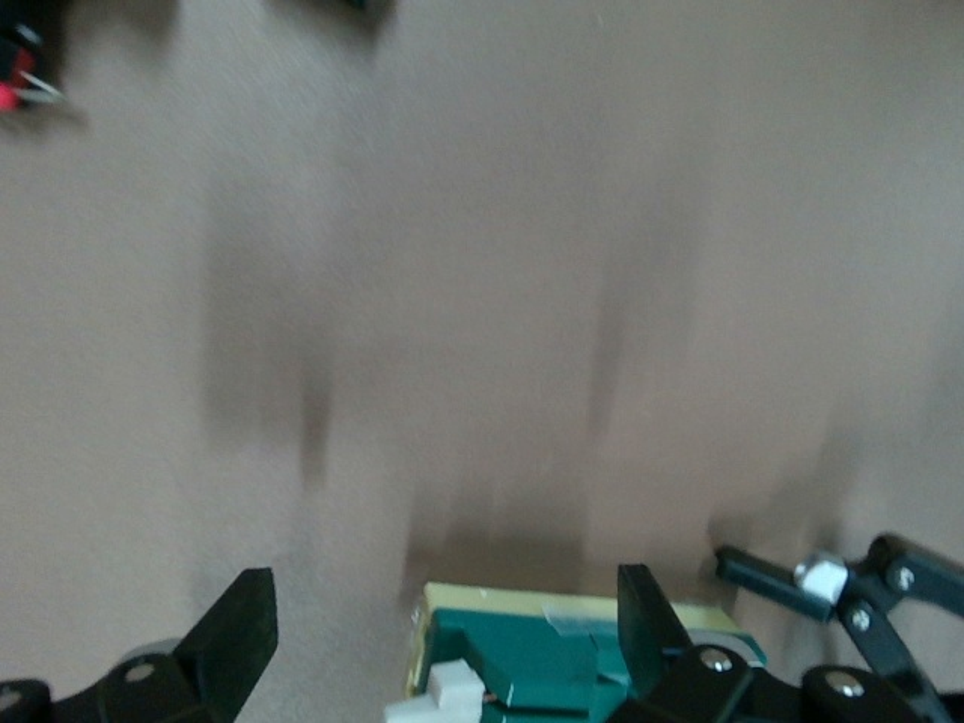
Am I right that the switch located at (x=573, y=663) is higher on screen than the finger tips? No.
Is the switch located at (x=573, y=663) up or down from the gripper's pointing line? Down.
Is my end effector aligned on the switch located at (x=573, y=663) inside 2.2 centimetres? No.
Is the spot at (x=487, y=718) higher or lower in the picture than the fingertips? Lower.
